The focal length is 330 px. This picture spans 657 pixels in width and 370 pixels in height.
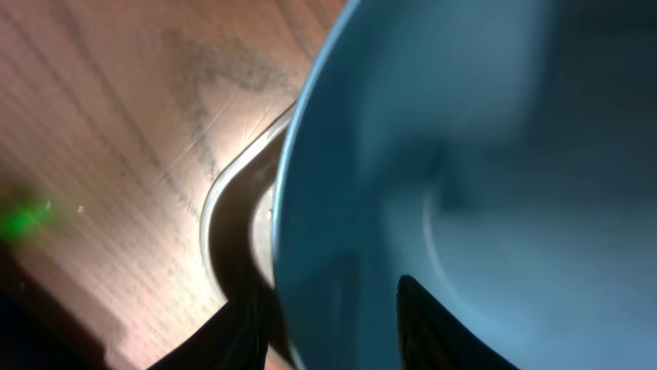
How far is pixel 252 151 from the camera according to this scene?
0.422 feet

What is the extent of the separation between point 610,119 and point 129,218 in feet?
0.611

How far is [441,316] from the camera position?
0.225 feet

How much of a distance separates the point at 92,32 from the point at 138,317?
0.435 ft

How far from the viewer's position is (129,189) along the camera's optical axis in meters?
0.144

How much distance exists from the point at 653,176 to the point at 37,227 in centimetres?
25.2

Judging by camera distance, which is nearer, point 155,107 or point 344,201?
point 344,201

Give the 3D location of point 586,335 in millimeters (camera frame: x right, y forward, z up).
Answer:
(100, 126, -58)

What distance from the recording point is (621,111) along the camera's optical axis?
0.331ft

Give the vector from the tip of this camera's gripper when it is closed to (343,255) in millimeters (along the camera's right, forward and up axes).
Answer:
(6, 10, 12)

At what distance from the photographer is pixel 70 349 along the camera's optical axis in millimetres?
184

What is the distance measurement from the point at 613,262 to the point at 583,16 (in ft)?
0.279

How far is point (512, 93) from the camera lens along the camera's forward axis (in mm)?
101

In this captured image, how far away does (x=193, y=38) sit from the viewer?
0.120m

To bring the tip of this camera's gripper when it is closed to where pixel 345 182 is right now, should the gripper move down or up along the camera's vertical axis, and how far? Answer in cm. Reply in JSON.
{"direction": "up", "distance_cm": 3.5}

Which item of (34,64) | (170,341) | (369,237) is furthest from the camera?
(170,341)

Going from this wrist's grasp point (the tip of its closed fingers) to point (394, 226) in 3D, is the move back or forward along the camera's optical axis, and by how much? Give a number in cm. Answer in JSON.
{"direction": "forward", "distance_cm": 2.0}

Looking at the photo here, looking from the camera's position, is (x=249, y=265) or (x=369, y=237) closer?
(x=369, y=237)

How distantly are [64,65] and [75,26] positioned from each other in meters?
0.017

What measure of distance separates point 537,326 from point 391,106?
0.107 m

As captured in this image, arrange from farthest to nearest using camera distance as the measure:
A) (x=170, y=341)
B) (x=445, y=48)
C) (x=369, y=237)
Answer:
(x=170, y=341), (x=369, y=237), (x=445, y=48)

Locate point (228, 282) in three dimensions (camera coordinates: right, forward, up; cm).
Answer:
(-4.3, 14.7, -4.4)

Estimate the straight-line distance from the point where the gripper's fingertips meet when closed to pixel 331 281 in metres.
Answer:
0.009

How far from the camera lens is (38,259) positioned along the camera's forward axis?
16.7 centimetres

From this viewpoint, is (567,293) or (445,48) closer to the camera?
(445,48)

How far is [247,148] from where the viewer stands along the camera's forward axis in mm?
129

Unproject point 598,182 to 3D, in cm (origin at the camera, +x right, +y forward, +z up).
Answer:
(9.1, 11.0, 0.0)
